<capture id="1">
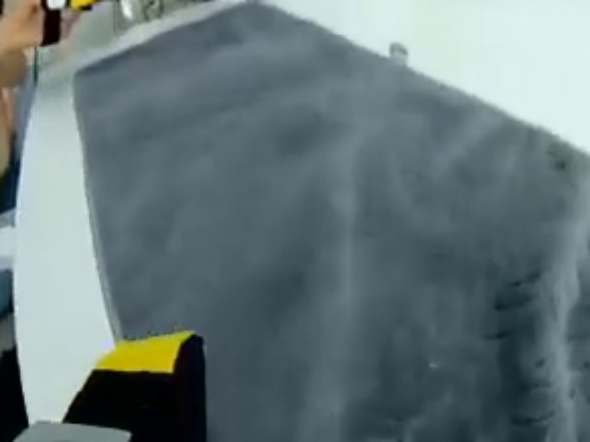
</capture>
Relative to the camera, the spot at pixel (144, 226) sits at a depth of 30.3cm.
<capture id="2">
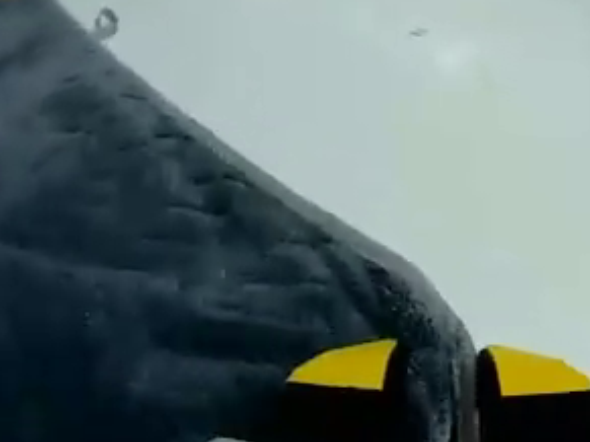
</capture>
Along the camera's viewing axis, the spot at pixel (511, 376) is 8.8cm out.
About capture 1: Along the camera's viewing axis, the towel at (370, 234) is 25.0cm out.
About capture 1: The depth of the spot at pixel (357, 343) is 20.2cm.
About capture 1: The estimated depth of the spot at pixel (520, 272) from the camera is 20.5cm.
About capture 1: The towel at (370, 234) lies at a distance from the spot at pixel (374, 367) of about 8.6cm.
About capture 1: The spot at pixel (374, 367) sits 19.0cm from the camera.
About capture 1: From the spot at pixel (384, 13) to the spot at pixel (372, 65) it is 20.6cm.
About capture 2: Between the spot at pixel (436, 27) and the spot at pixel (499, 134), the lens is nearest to the spot at pixel (499, 134).
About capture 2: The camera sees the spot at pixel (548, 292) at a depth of 13.7cm.
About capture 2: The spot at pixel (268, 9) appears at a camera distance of 32.9cm.
